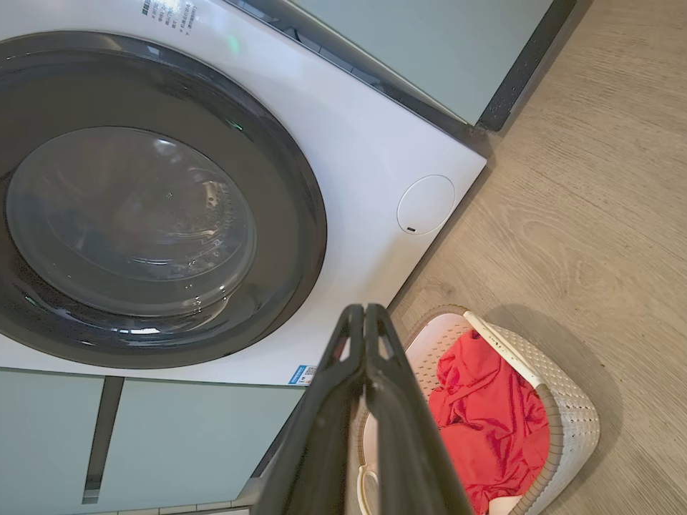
lens-to-spot at pixel (324, 116) distance ... 0.47 m
nearest pick (the spot at pixel (273, 358), the spot at pixel (23, 114)) ... the spot at pixel (23, 114)
distance camera to the spot at pixel (71, 366) ... 0.59 m
viewer distance to the spot at pixel (303, 364) ... 0.76 m
Euclidean the spot at pixel (137, 425)–the spot at pixel (23, 114) ... 0.63 m
the spot at pixel (324, 116) → the spot at pixel (303, 364) length ... 0.51 m
depth order the spot at pixel (137, 425) vs the spot at pixel (474, 154) - farther ... the spot at pixel (137, 425)
